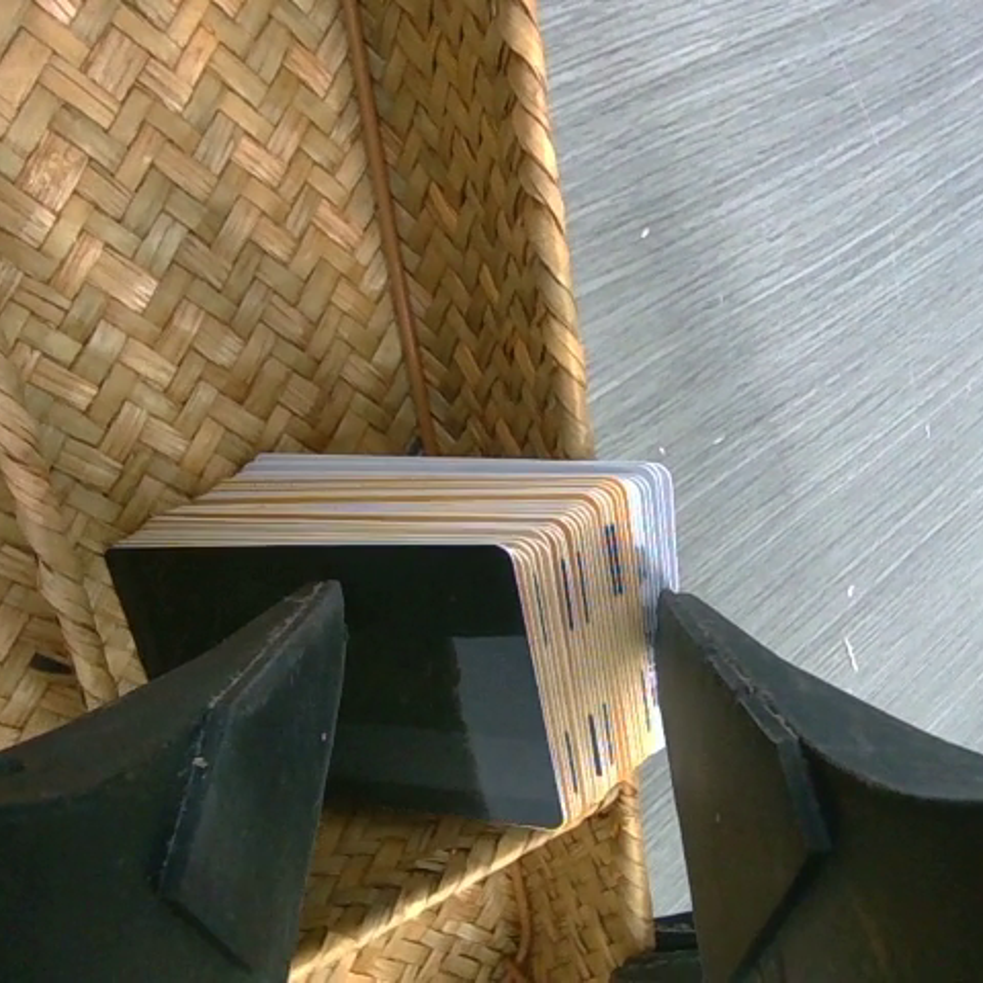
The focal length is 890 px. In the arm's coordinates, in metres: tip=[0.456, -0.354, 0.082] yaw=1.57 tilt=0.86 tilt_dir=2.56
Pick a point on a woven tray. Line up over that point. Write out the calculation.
Woven tray: at (80, 246)
Where the gripper would land: (492, 602)
Error right in the image ≈ -0.052 m
Error up in the image ≈ 0.059 m
Image right, in the arm's axes = (cos(yaw), sin(yaw)) = (cos(1.57), sin(1.57)) = (0.001, 1.000)
Image up, in the arm's axes = (-sin(yaw), cos(yaw)) = (-1.000, 0.001)
Move = error right × image right + error up × image up = -0.052 × (0.001, 1.000) + 0.059 × (-1.000, 0.001) = (-0.059, -0.052) m
New position = tip + move = (0.456, -0.354) + (-0.059, -0.052) = (0.397, -0.406) m
Distance to move = √((-0.059)² + (-0.052)²) = 0.079 m
Lined up before the move (within 0.02 m)? 0.079 ≥ 0.02, so no
